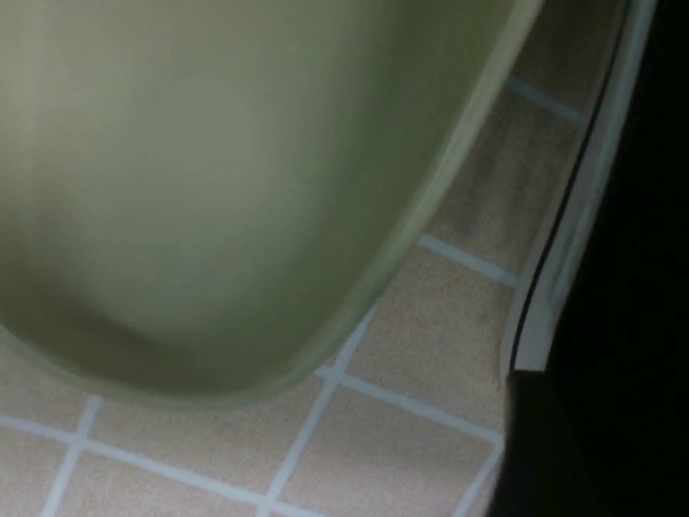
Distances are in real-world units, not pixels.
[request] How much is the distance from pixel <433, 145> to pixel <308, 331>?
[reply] Approximately 0.041 meters
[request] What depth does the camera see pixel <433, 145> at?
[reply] Approximately 0.108 meters
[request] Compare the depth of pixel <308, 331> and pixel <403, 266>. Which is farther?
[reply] Pixel <403, 266>
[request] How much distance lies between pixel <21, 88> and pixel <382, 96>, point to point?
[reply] Approximately 0.061 meters
